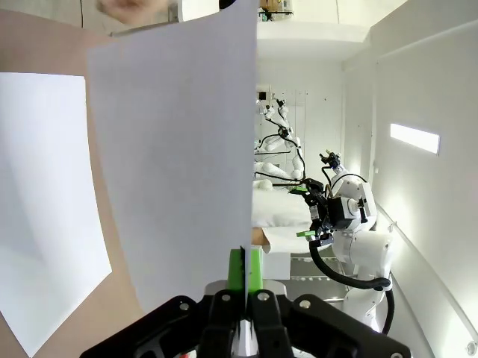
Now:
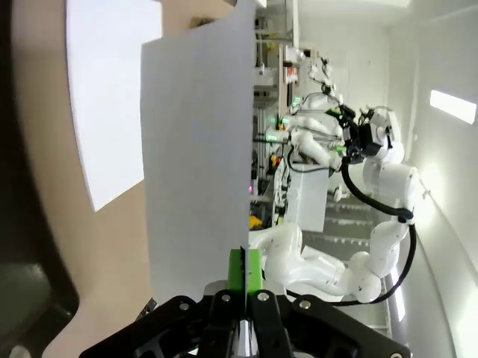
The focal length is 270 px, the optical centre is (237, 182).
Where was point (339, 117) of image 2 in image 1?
[305, 193]
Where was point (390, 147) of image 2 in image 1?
[364, 220]
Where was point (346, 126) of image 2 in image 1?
[313, 203]
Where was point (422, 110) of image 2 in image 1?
[382, 143]
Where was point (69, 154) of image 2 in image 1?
out of view
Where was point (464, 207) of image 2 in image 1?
[433, 236]
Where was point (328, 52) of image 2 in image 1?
[284, 93]
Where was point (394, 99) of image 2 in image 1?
[352, 136]
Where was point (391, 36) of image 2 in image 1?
[347, 71]
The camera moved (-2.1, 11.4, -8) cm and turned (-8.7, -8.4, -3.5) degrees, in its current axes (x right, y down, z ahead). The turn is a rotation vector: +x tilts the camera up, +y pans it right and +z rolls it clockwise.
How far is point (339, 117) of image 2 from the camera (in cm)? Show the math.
Same point in image 1: (305, 193)
Lens distortion: too large to triangulate
Estimated depth ~ 63.2 cm
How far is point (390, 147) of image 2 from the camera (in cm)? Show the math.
Same point in image 1: (364, 220)
Lens distortion: too large to triangulate
Estimated depth ~ 61.8 cm
